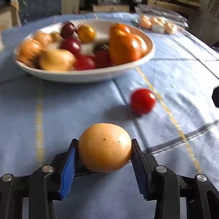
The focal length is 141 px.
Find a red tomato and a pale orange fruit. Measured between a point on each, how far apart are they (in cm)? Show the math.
Red tomato: pixel (142, 101), depth ≈ 15.0 cm
Pale orange fruit: pixel (104, 147), depth ≈ 9.9 cm
Difference across the image ≈ 5.4 cm
Depth difference = 15.0 - 9.9 = 5.1 cm
Total distance = sqrt(difference across the image^2 + depth difference^2) = sqrt(5.4^2 + 5.1^2) = 7.4 cm
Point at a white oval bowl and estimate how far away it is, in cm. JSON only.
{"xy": [86, 75], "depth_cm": 16.2}
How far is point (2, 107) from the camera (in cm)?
16.2
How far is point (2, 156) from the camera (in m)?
0.12
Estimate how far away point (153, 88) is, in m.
0.20
